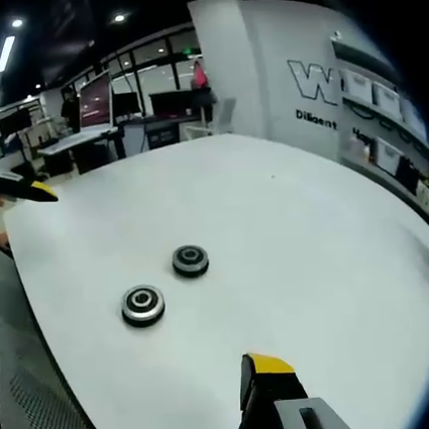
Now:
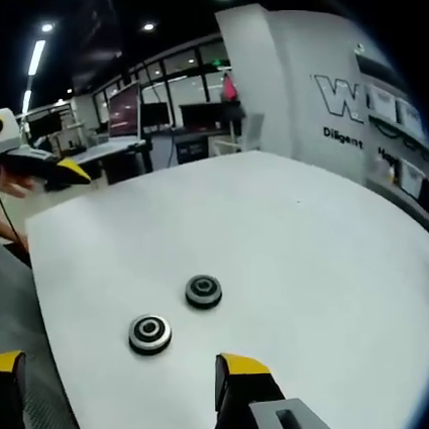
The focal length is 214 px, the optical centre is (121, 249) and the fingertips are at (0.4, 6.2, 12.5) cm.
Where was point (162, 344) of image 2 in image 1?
[156, 314]
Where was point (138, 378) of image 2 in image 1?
[134, 351]
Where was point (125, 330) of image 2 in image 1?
[117, 303]
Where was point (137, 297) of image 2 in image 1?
[123, 271]
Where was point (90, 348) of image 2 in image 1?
[81, 326]
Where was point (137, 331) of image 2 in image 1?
[130, 303]
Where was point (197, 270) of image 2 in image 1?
[181, 241]
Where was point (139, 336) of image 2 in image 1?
[132, 307]
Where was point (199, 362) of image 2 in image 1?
[194, 333]
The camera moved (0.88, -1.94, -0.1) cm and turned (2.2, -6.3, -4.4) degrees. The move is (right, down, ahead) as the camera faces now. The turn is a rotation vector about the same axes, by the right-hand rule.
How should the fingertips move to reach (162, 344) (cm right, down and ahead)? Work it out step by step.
Same point in image 1: (156, 314)
Lens distortion: too large to triangulate
Depth ≈ 18.6 cm
Right of the camera ≈ 4.0 cm
Down from the camera ≈ 9.0 cm
From the fingertips = (right, down, depth) - fingertips = (4.0, 9.0, 18.6) - (0.4, 6.2, 12.5) = (3.6, 2.8, 6.1) cm
Between the fingers? no
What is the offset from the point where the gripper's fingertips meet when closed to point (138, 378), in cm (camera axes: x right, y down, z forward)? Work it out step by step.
Same point in image 1: (134, 351)
Lens distortion: too large to triangulate
Depth ≈ 17.5 cm
Right of the camera ≈ 1.7 cm
Down from the camera ≈ 12.1 cm
From the fingertips = (right, down, depth) - fingertips = (1.7, 12.1, 17.5) - (0.4, 6.2, 12.5) = (1.3, 5.9, 5.0) cm
Between the fingers? no
